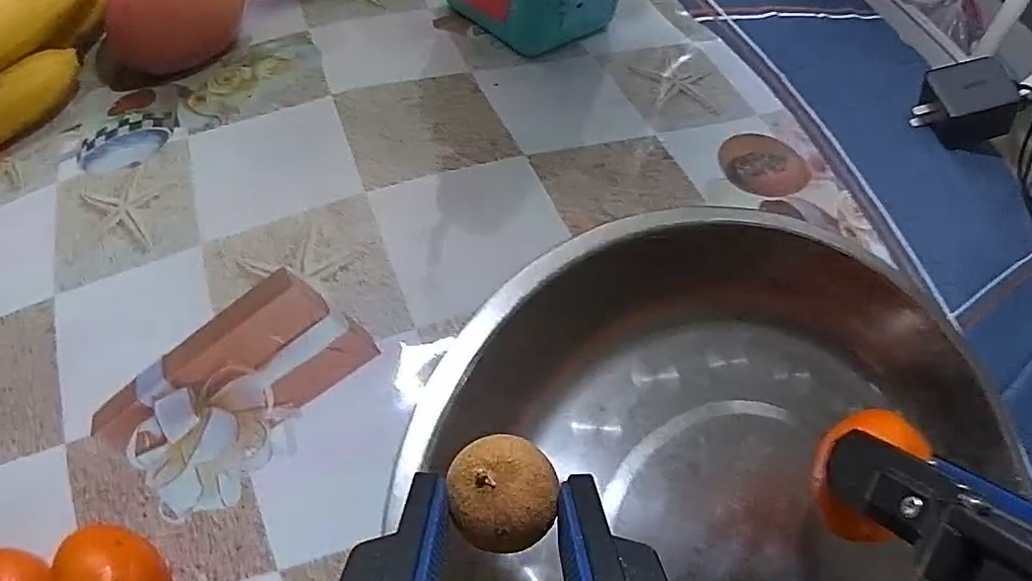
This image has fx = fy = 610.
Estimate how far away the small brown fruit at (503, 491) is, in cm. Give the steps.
Physical size ≈ 2.6 cm
Opposite edges: (503, 434), (503, 553)
Size in pixels = 553 - 434 = 119 px
Distance from the camera = focal length × physical size / size in pixels = 610 × 2.6 / 119 = 13.3 cm
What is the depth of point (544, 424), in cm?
19.1
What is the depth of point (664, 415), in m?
0.20
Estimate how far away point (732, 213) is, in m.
0.20
